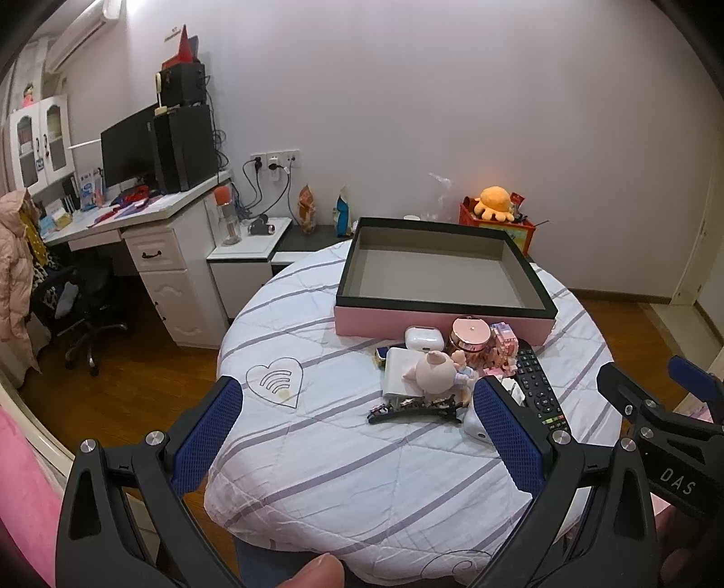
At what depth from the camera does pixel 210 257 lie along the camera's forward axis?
1097 millimetres

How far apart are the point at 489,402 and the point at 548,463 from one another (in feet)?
0.129

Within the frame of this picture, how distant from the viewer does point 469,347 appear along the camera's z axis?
0.901 feet

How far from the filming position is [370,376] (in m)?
0.296

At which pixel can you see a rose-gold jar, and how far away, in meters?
(471, 337), 0.278 meters

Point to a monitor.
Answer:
(131,154)

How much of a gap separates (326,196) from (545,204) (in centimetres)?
117.2

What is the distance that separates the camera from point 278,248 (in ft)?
3.892

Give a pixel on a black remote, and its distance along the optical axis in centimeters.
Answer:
(539, 389), 25.2 centimeters

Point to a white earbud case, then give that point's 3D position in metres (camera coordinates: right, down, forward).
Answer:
[423,337], at (0.074, 0.043, 0.294)

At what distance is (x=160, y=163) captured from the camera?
2.826 ft

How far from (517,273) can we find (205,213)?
117.1 cm

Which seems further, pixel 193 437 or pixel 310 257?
pixel 310 257

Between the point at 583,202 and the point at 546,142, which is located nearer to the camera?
the point at 546,142

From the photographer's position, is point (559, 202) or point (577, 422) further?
point (559, 202)

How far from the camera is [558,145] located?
0.980 metres

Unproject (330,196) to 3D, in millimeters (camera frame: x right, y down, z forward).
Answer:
(-123, -496, 1294)

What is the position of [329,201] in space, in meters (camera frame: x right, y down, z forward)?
(-0.128, -0.475, 1.310)

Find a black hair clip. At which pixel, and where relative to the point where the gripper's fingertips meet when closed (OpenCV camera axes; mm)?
(414,412), offset (58, 76, 120)

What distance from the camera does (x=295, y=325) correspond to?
359 millimetres

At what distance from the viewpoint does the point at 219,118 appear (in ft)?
3.458

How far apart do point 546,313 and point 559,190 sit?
133.7 cm

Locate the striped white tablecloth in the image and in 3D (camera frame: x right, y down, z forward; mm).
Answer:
(317, 452), at (-34, 141, 225)
